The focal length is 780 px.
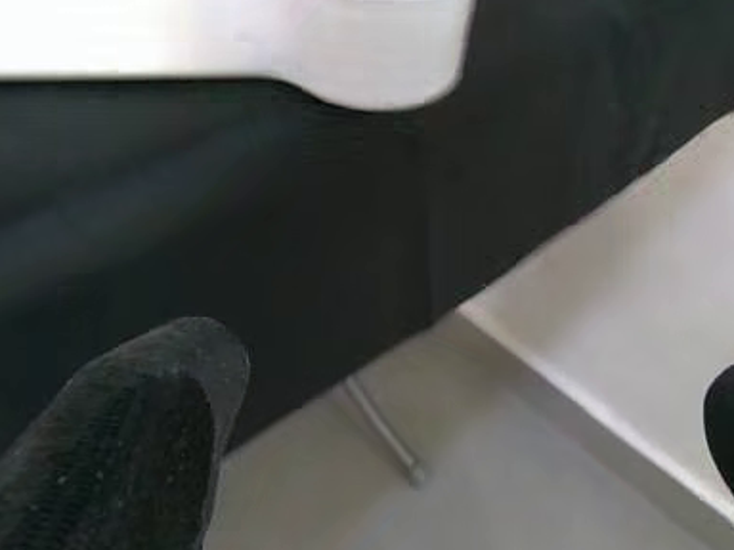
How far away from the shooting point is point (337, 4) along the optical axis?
0.254 metres

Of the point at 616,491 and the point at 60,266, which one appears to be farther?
the point at 616,491

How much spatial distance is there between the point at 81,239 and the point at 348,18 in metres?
0.109

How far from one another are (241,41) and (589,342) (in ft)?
2.280

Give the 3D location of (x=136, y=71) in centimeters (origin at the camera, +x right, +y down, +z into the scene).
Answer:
(-7.4, -6.6, 25.9)

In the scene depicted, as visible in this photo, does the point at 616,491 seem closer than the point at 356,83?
No

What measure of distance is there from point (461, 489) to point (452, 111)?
678 millimetres

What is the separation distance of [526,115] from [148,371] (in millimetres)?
286

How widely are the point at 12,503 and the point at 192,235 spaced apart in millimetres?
189

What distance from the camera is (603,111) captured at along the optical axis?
383mm

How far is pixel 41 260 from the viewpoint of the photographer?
22.2cm

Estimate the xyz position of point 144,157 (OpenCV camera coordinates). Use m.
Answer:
(-0.066, -0.035, 0.240)

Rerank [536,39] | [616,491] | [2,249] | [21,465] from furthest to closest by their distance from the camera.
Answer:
[616,491]
[536,39]
[2,249]
[21,465]

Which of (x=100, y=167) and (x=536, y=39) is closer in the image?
(x=100, y=167)

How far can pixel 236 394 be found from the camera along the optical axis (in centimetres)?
9.8

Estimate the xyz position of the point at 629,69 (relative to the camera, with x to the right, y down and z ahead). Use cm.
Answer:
(13.2, -10.3, 38.0)

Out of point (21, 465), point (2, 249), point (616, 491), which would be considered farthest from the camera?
point (616, 491)

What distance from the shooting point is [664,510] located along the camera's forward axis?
0.881 meters

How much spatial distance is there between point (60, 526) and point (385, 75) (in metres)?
0.227

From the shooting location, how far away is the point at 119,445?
71 millimetres

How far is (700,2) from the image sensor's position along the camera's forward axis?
1.311 ft

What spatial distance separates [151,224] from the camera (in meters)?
0.239

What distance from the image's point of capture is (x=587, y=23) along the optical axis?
33.7 cm
